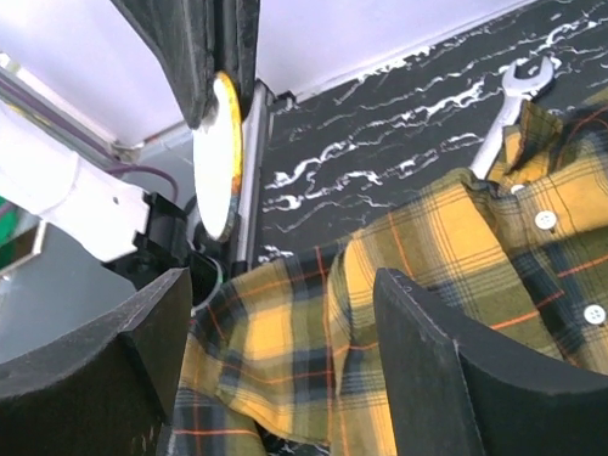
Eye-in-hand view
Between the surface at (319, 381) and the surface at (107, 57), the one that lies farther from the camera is the surface at (107, 57).
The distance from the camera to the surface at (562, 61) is 50.5 cm.
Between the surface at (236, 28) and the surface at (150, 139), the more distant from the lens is the surface at (150, 139).
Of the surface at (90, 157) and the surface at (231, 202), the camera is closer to the surface at (231, 202).
